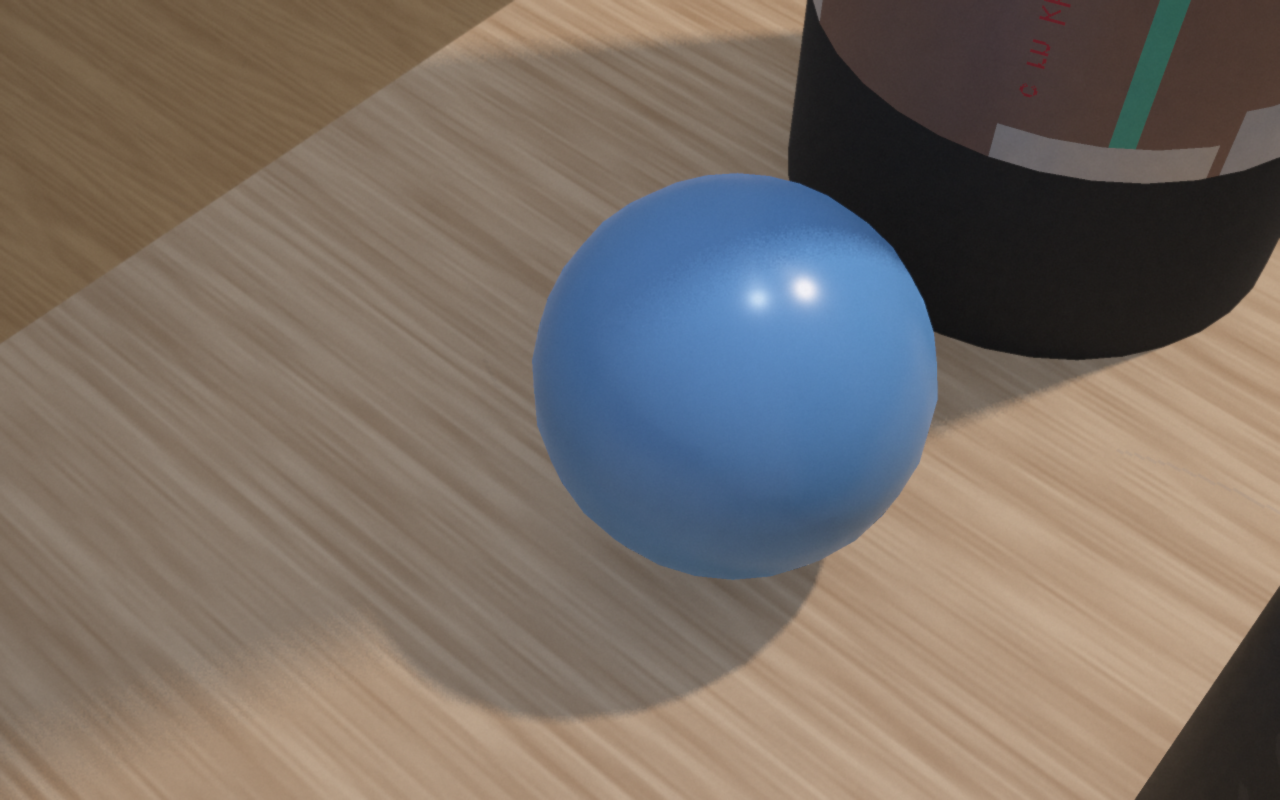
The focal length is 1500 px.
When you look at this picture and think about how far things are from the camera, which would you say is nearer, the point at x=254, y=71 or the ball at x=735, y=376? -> The ball at x=735, y=376
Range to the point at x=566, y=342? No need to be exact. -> 192 mm
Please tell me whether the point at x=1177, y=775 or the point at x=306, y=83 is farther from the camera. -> The point at x=306, y=83
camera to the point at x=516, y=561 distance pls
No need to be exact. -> 222 mm
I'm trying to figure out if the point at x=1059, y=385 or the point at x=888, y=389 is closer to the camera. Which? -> The point at x=888, y=389
